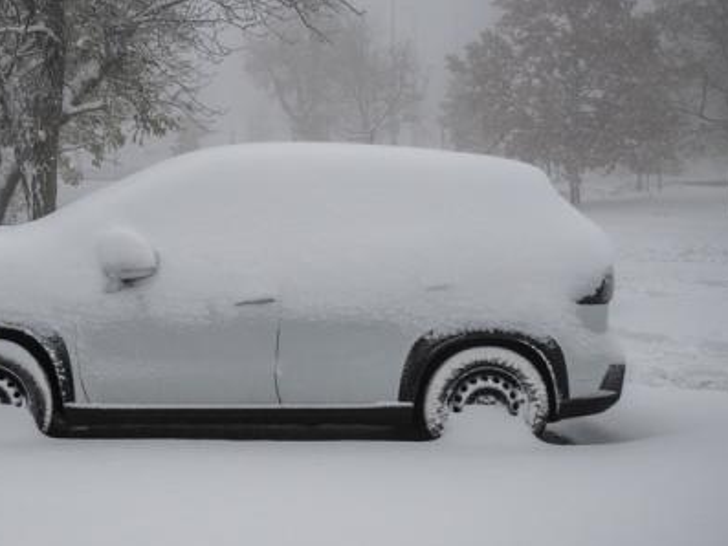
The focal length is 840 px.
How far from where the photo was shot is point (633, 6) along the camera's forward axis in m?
41.7

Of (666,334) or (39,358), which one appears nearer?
(39,358)

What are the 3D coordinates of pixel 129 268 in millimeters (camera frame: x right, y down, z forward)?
(-1247, -23, 4358)

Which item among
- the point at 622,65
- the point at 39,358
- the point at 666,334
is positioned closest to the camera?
the point at 39,358

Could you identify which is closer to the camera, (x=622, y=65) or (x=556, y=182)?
(x=622, y=65)

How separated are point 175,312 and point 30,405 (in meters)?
0.95

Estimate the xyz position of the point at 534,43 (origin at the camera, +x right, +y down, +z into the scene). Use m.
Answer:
(7.85, -10.84, 41.33)

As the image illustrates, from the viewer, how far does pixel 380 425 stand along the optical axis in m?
5.34

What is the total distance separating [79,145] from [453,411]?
1120 cm

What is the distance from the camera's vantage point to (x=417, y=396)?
15.6 ft

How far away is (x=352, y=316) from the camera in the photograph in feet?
15.1

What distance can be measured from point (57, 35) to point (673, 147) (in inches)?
1527

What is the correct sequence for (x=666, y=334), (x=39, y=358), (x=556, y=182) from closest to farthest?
1. (x=39, y=358)
2. (x=666, y=334)
3. (x=556, y=182)

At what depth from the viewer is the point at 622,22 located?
133 feet

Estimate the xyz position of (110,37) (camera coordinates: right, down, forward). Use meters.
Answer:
(-3.36, -3.13, 10.84)

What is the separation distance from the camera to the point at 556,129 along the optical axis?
39.7 metres

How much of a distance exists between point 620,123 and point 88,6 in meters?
32.6

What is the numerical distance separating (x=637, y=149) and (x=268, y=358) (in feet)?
129

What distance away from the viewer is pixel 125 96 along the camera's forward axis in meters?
11.6

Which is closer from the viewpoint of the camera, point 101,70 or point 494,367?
point 494,367

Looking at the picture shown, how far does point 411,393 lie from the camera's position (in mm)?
4709

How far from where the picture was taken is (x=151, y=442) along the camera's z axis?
4441 millimetres

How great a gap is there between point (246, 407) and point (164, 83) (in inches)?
368
